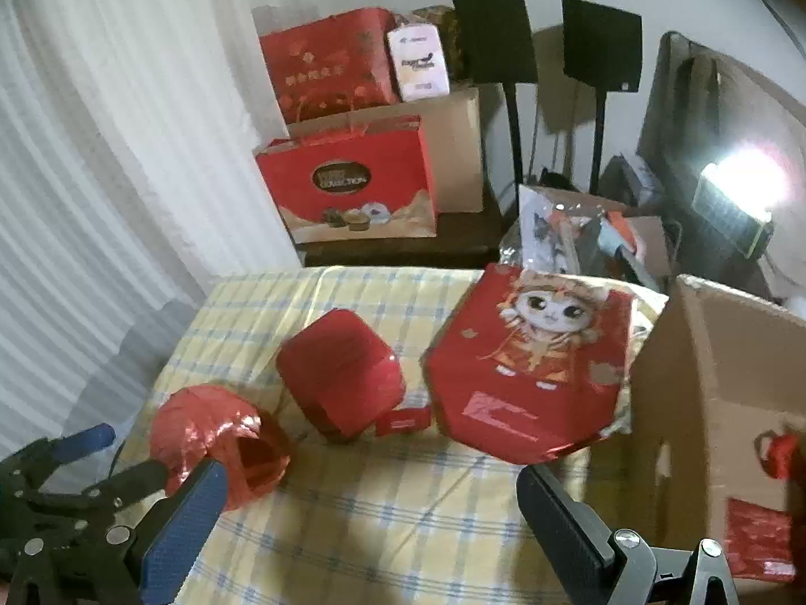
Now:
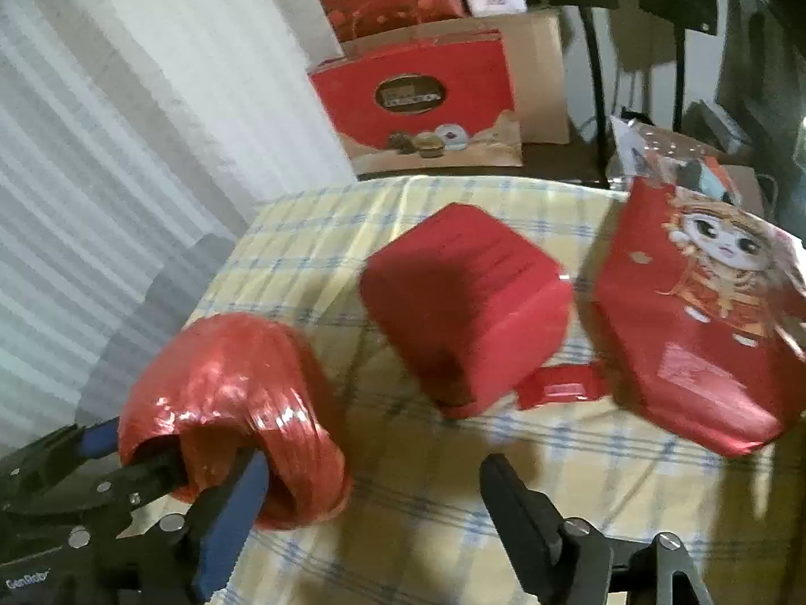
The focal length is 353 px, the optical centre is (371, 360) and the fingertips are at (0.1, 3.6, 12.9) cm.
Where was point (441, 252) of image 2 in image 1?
[318, 345]
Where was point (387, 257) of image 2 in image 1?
[291, 343]
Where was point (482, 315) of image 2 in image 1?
[337, 383]
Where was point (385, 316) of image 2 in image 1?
[289, 381]
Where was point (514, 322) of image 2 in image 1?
[358, 385]
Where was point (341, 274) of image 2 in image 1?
[271, 347]
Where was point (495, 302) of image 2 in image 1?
[345, 374]
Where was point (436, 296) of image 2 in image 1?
[314, 371]
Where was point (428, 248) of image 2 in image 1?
[312, 341]
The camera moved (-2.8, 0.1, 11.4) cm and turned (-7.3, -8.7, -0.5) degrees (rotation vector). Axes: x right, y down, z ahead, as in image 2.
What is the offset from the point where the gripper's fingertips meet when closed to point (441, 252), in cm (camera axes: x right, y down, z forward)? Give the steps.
Match in image 1: (318, 345)
Lens distortion: too large to triangulate
Depth ≈ 14.4 cm
Right of the camera ≈ 3.0 cm
Down from the camera ≈ -4.6 cm
Offset = (right, down, depth) − fingertips = (3.0, -4.6, 14.4) − (0.1, 3.6, 12.9) = (2.9, -8.2, 1.5) cm
Between the fingers? no
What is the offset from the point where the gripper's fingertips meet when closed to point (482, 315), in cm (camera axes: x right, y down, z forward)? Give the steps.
Match in image 1: (337, 383)
Lens distortion: too large to triangulate
Depth ≈ 12.3 cm
Right of the camera = (x − centre x) × depth / focal length = (482 − 371) × 12.3 / 353 = 3.9 cm
Down from the camera = (y − centre y) × depth / focal length = (315 − 360) × 12.3 / 353 = -1.6 cm
Offset = (right, down, depth) − fingertips = (3.9, -1.6, 12.3) − (0.1, 3.6, 12.9) = (3.8, -5.2, -0.6) cm
Between the fingers? no
